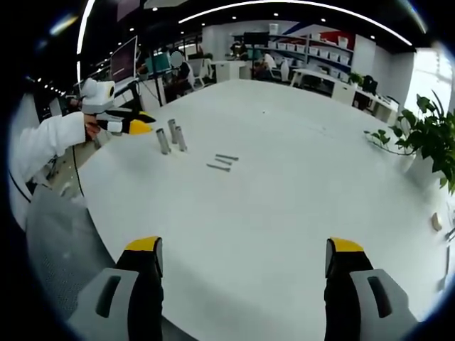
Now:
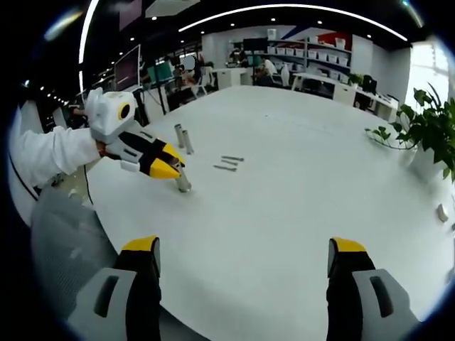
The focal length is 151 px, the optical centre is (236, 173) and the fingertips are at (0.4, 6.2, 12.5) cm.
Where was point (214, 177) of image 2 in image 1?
[207, 176]
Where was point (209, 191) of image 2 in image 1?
[202, 191]
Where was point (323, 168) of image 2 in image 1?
[321, 171]
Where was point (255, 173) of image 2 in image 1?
[250, 172]
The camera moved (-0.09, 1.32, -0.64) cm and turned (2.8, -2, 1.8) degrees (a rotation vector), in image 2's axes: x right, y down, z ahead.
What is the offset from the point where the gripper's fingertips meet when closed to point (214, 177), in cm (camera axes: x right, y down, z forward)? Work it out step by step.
Match in image 1: (207, 176)
Lens distortion: small
With the camera's turn undone = (207, 176) rotated by (-2.8, 2, -1.8) degrees = (213, 184)
Parallax in y = 184 - 177 = 7 px, too small to triangulate
Estimated depth ≈ 29.8 cm
Right of the camera ≈ -4.5 cm
Down from the camera ≈ 0.8 cm
From the fingertips = (right, down, depth) - fingertips = (-4.5, 0.8, 29.8) - (0.4, 6.2, 12.5) = (-4.9, -5.4, 17.3) cm
Between the fingers? no
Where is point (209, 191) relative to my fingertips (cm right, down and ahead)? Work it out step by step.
Match in image 1: (202, 191)
Lens distortion: small
With the camera's turn undone = (202, 191) rotated by (-2.8, 2, -1.8) degrees = (208, 199)
Parallax in y = 199 - 191 = 8 px, too small to triangulate
Estimated depth ≈ 27.1 cm
Right of the camera ≈ -5.0 cm
Down from the camera ≈ 3.3 cm
From the fingertips = (right, down, depth) - fingertips = (-5.0, 3.3, 27.1) - (0.4, 6.2, 12.5) = (-5.4, -2.9, 14.6) cm
Between the fingers? no
